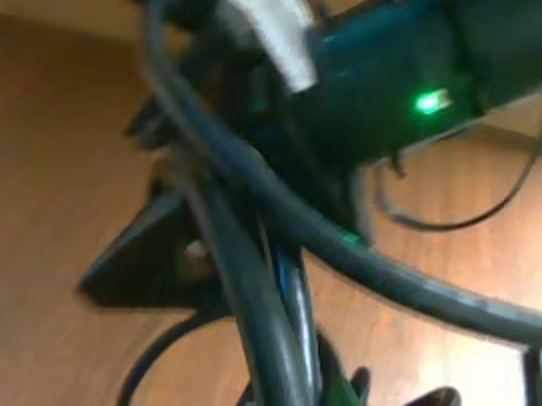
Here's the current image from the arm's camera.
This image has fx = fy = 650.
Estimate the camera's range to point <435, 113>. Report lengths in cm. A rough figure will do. 21 centimeters
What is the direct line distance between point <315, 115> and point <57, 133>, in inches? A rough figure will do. 23 inches
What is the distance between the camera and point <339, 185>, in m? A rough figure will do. 0.22 meters
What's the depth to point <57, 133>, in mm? 736 millimeters
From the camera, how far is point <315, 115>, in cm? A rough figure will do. 22 centimeters
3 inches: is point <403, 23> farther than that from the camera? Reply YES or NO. YES
